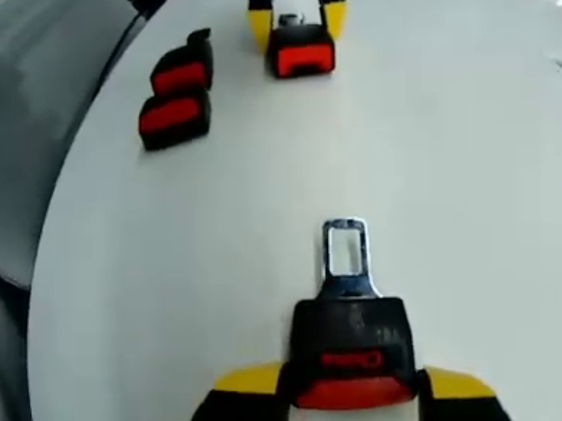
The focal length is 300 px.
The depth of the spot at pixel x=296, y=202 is 17.0 centimeters.
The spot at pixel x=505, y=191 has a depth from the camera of 15.8 centimeters.
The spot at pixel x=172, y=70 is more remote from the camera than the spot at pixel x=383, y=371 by 11.7 centimeters.
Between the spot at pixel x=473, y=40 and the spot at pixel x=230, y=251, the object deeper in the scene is the spot at pixel x=473, y=40.
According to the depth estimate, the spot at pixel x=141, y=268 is 16.1 centimeters from the camera.
